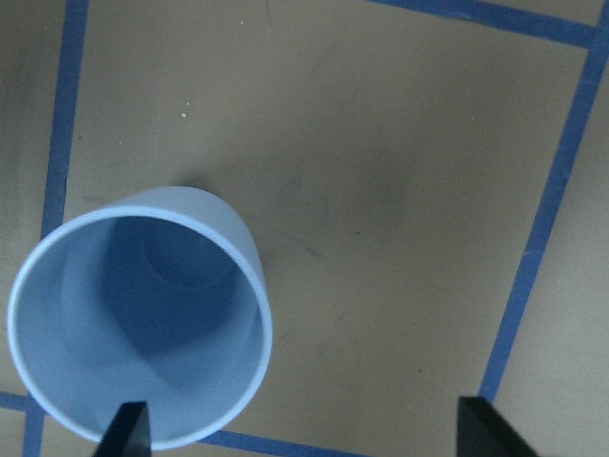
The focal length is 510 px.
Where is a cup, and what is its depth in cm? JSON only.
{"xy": [137, 303], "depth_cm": 23.2}
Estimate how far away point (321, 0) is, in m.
0.225
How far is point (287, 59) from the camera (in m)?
0.231
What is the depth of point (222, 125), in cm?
23.8
